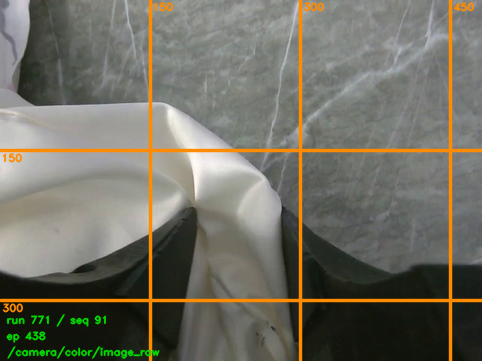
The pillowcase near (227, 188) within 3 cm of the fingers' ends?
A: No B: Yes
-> B
